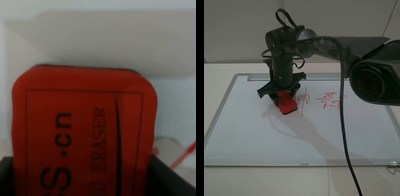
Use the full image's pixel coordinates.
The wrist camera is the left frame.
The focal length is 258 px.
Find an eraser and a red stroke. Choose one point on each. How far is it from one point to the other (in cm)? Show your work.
Eraser: at (83, 136), depth ≈ 11.3 cm
Red stroke: at (189, 151), depth ≈ 15.3 cm
Gap across the image ≈ 6.5 cm
Depth gap = 15.3 − 11.3 = 4.0 cm
Straight-line distance = √(gap across the image² + depth gap²) = √(6.5² + 4.0²) = 7.6 cm
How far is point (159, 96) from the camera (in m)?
0.14
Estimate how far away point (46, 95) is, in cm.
11.0
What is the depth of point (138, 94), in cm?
11.0
